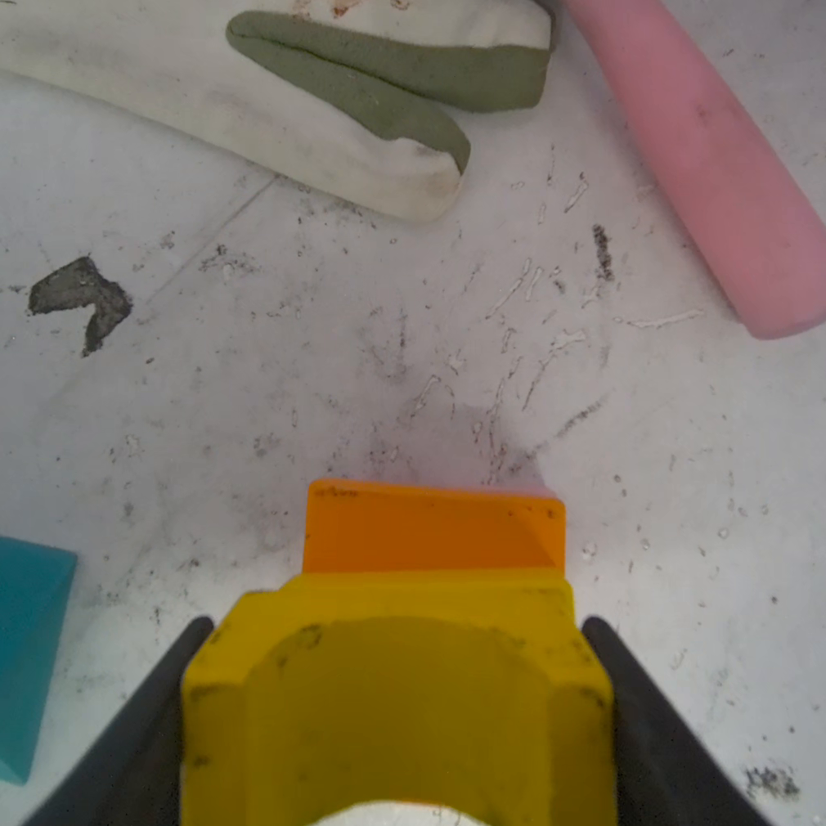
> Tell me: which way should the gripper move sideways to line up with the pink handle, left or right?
right
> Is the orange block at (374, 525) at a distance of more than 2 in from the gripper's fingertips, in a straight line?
No.
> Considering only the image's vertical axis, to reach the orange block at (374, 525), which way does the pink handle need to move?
down
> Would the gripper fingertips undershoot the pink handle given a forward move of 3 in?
No.
